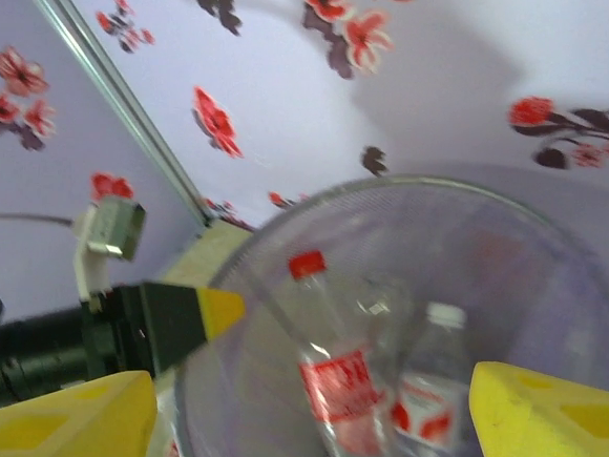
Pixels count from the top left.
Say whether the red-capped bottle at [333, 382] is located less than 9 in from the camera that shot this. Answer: No.
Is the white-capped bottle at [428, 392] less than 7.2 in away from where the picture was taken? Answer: No.
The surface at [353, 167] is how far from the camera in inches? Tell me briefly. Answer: Roughly 18.8 in.
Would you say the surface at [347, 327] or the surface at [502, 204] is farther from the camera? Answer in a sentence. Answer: It would be the surface at [347, 327].
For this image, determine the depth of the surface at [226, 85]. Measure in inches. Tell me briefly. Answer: Somewhere near 20.1 in.
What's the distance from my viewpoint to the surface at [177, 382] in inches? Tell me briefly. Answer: Estimated at 10.2 in.
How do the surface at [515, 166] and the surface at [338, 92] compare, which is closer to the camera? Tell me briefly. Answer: Going with the surface at [515, 166].
